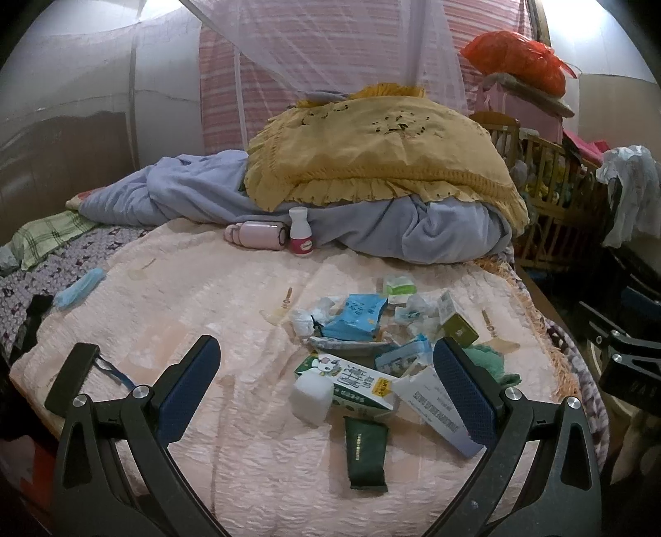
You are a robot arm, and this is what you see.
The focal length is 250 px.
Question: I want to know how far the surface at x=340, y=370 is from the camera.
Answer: The depth is 10.9in.

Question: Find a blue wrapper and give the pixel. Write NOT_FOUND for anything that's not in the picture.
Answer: x=357, y=316

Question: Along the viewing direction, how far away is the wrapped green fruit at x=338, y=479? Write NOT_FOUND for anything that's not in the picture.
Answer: NOT_FOUND

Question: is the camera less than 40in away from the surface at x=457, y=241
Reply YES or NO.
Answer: YES

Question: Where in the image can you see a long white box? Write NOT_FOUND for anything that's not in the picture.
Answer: x=438, y=407

